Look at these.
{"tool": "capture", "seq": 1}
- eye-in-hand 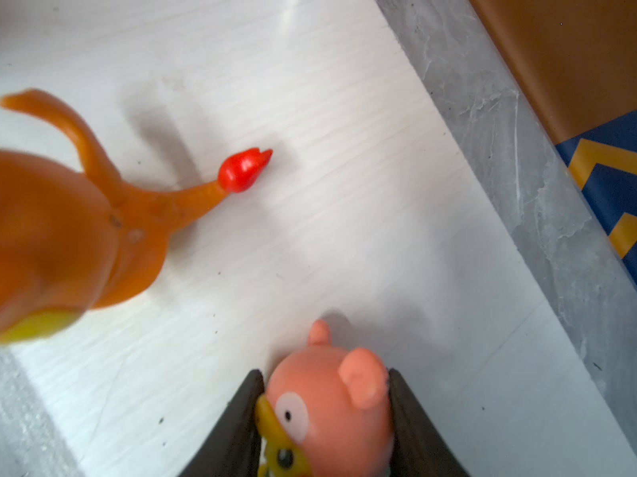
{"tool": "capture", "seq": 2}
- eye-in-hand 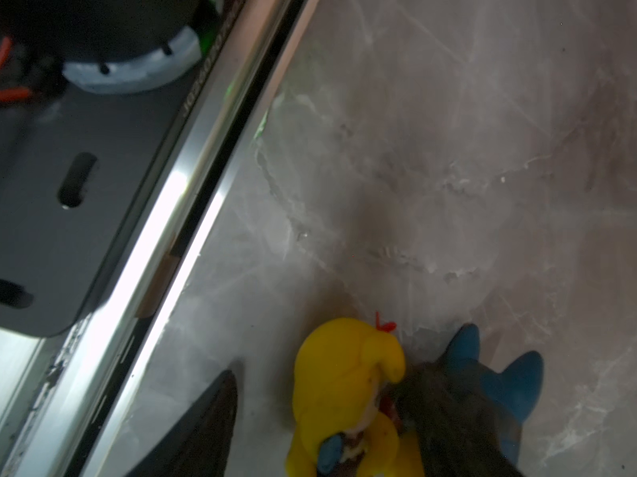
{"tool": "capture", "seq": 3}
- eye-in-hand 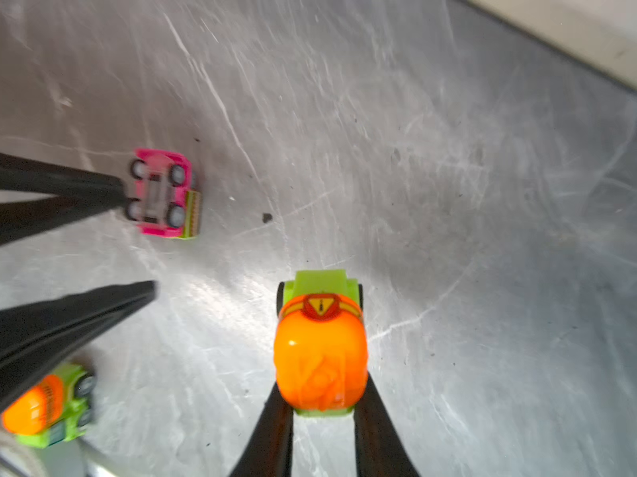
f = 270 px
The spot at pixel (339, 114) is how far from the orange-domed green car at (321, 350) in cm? 14.6
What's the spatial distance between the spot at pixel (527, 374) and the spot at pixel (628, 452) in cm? 7.4
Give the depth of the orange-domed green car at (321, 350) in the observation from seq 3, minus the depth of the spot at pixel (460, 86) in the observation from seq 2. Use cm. -5.1
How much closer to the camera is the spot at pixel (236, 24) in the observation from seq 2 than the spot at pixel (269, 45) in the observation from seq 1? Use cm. 2.8
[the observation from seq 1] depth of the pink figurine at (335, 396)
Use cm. 7.3
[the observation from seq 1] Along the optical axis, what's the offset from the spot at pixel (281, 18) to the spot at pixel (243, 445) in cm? -5.5
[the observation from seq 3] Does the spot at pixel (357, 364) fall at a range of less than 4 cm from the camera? No.
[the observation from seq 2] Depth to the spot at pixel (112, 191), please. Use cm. 8.1
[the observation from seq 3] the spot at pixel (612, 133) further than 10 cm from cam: Yes.
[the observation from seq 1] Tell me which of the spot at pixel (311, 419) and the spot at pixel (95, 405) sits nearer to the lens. spot at pixel (311, 419)
